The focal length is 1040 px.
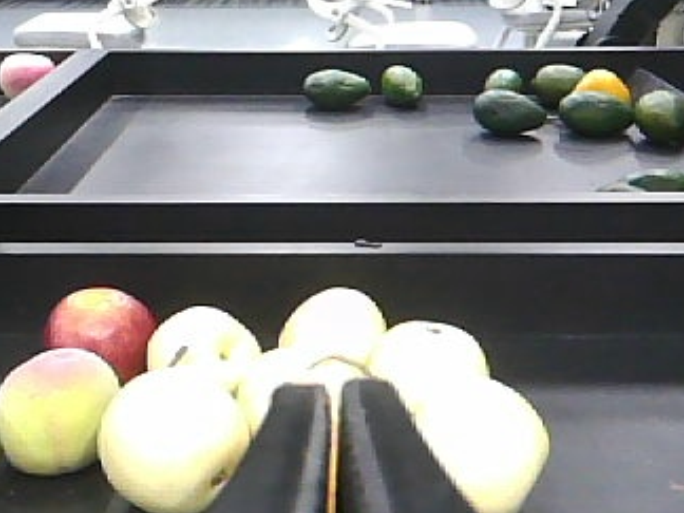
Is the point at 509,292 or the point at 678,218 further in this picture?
the point at 678,218

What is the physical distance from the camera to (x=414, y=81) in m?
1.514

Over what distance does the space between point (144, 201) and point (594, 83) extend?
2.405 feet

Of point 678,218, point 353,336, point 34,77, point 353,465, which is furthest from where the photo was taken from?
point 34,77

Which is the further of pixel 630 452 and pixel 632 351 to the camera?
pixel 632 351

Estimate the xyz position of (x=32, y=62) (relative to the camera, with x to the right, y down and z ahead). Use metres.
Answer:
(-0.462, -0.290, 1.543)

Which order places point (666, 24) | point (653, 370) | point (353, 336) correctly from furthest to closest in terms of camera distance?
point (666, 24)
point (653, 370)
point (353, 336)

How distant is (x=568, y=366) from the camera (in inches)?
30.91

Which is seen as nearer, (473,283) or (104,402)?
(104,402)

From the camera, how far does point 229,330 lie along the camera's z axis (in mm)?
700

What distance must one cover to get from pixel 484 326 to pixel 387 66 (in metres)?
0.832

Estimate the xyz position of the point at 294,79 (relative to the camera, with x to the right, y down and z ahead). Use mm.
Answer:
(-75, -274, 1600)

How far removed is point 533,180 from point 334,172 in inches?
8.98

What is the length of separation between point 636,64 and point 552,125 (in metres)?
0.225

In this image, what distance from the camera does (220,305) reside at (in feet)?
2.727

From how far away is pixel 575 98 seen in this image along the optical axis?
137.9 centimetres

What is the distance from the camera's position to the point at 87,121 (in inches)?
56.95

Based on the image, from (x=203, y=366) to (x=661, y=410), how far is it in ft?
1.025

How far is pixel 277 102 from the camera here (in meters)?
1.568

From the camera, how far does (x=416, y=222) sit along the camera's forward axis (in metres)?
0.915

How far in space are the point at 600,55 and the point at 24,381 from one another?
1.155 metres

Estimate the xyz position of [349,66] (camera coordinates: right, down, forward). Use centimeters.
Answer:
(1.0, -29.2, 159.1)

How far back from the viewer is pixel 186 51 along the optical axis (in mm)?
1588
